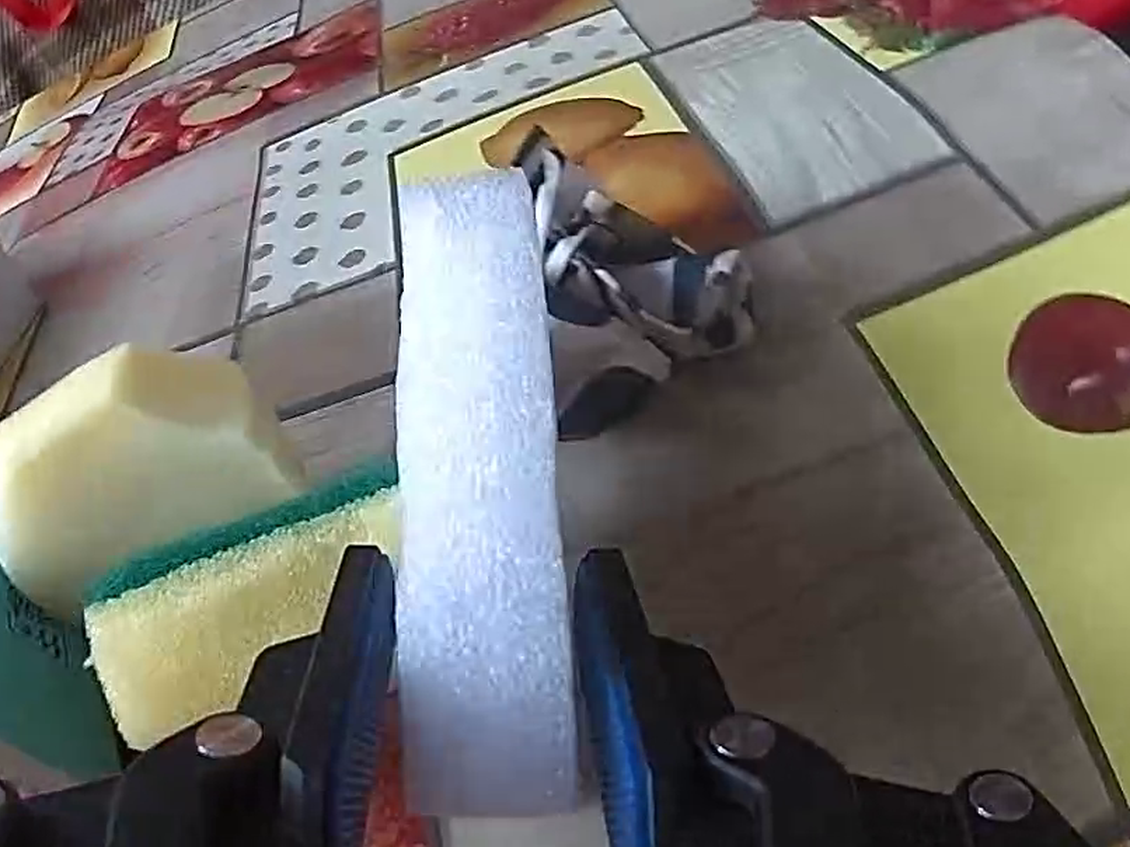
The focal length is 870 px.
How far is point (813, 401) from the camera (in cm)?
16.6
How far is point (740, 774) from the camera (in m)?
0.070
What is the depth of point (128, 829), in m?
0.061
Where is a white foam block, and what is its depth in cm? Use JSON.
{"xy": [484, 630], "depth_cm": 10.1}
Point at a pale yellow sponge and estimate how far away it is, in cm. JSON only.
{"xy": [149, 448], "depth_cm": 15.1}
